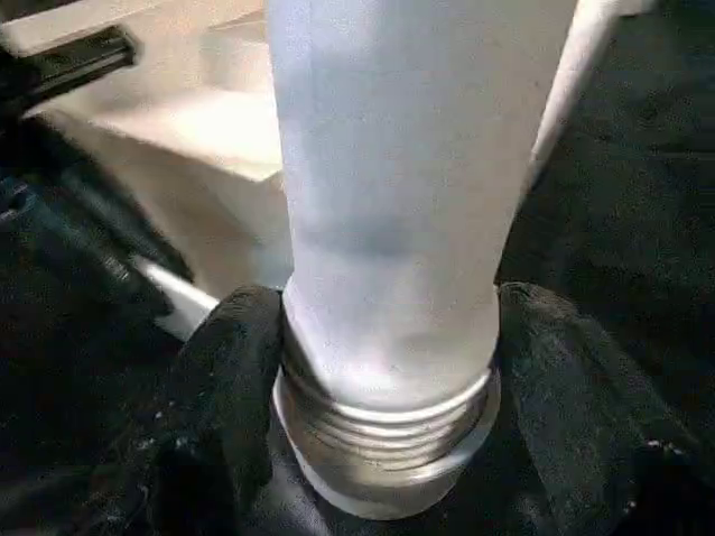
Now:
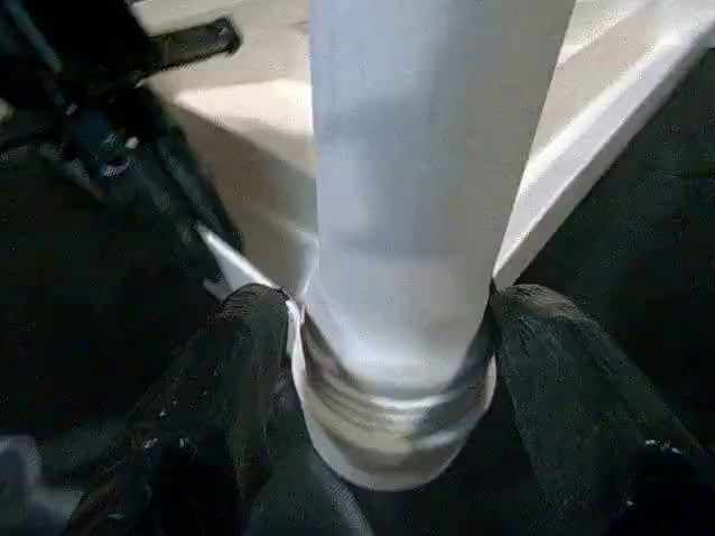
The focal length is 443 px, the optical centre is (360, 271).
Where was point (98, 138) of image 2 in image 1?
out of view
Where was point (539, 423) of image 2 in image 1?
on the gripper
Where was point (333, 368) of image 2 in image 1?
moved
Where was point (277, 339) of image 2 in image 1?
on the gripper
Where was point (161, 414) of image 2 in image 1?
on the gripper
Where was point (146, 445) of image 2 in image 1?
on the gripper
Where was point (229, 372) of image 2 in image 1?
on the gripper
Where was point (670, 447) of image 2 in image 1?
on the gripper
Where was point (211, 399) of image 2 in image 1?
on the gripper
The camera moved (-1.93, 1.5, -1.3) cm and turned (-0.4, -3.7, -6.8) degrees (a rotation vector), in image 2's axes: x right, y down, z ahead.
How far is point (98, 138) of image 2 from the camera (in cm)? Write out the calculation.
Match in image 1: out of view, so can't triangulate
Estimated depth ≈ 14.6 cm
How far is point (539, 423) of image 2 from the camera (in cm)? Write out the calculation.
Match in image 1: it moves with the camera, so can't triangulate
Estimated depth ≈ 8.0 cm
